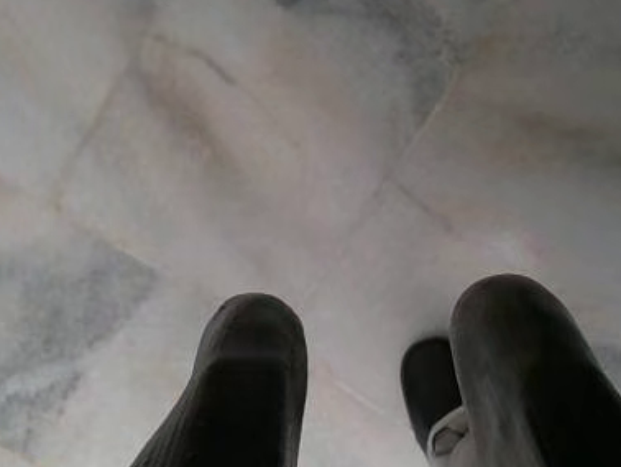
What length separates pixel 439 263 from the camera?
0.628 metres

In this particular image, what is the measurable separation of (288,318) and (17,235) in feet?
2.199

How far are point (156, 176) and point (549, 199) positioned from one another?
1.255 ft

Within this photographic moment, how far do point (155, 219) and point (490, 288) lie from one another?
0.602 meters

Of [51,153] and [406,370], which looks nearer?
[406,370]

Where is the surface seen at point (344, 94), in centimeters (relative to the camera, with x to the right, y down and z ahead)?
(3.2, -13.2, 64.9)

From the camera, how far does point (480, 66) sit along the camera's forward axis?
63.0 centimetres

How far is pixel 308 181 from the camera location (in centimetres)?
65.1

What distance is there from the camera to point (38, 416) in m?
0.685

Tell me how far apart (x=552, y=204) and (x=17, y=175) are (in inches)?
21.11

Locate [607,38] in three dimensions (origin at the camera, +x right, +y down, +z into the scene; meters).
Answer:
(0.273, -0.179, 0.614)

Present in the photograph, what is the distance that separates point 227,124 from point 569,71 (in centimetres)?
32.8

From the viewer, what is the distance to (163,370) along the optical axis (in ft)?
2.184

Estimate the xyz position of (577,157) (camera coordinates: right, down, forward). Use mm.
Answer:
(249, -71, 614)

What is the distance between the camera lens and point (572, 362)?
76mm

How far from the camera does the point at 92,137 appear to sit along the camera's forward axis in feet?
2.249

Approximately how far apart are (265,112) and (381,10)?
14.7 centimetres

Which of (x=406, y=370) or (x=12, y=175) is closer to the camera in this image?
(x=406, y=370)

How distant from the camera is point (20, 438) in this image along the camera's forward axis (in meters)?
0.688

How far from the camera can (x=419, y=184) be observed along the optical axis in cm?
63.4
